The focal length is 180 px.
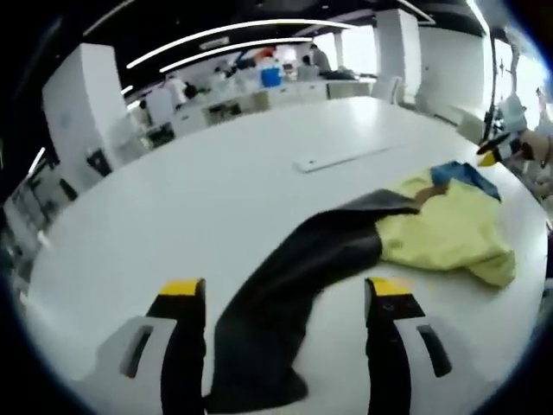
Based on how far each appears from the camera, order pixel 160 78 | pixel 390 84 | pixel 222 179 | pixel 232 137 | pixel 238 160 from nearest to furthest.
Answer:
1. pixel 222 179
2. pixel 238 160
3. pixel 232 137
4. pixel 390 84
5. pixel 160 78

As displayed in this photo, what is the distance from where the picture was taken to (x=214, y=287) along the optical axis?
196 millimetres

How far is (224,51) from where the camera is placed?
14.226 ft

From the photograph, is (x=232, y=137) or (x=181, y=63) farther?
(x=181, y=63)

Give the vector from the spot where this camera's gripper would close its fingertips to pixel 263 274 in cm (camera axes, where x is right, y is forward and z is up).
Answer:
(-1.9, 6.5, -2.7)

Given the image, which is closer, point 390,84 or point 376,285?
point 376,285

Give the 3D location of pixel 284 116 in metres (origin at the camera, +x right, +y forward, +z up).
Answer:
(0.005, 0.694, 0.355)

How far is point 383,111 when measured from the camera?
0.67m

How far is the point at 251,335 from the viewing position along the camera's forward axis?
0.14 metres

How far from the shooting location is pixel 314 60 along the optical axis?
348.8cm

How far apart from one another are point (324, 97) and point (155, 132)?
114.29 inches

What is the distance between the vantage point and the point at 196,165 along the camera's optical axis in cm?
46.1

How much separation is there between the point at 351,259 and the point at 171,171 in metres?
0.52

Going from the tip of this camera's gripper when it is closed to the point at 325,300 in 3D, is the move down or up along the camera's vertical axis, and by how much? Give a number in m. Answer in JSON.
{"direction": "down", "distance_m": 0.052}

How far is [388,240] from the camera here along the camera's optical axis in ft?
0.61

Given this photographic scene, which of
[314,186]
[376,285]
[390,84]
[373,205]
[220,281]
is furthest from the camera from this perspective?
[390,84]

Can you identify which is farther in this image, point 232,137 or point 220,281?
point 232,137

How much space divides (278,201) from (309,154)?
0.548 feet

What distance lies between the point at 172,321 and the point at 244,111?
4689 mm

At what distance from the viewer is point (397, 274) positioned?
173 mm

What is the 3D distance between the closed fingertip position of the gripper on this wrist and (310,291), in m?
0.07

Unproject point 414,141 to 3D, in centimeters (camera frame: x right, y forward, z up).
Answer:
(38.7, 42.0, 18.3)

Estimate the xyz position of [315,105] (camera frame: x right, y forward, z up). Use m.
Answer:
(0.155, 0.784, 0.465)

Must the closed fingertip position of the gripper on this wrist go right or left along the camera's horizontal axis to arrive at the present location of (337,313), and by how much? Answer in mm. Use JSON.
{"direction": "right", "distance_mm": 57}

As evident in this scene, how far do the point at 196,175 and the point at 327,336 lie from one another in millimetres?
431

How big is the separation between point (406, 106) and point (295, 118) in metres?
3.30

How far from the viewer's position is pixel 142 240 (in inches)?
10.62
